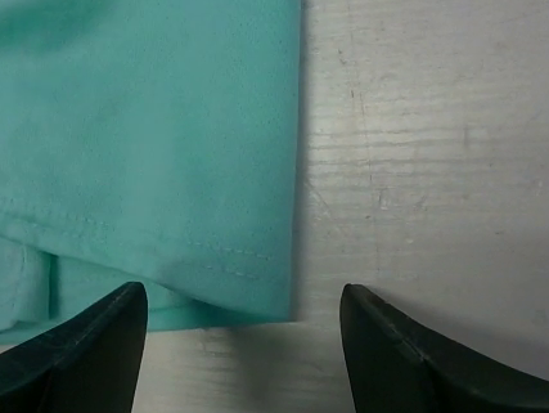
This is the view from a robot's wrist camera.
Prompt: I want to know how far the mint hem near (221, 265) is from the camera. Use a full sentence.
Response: The camera is separated from the mint hem near (221, 265) by 158 millimeters.

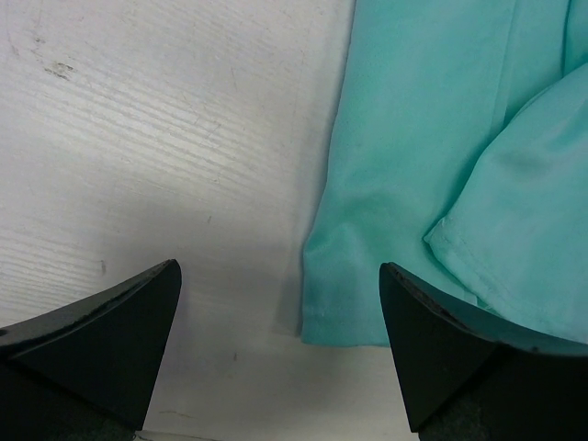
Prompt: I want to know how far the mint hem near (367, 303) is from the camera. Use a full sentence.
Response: The camera is separated from the mint hem near (367, 303) by 185 millimeters.

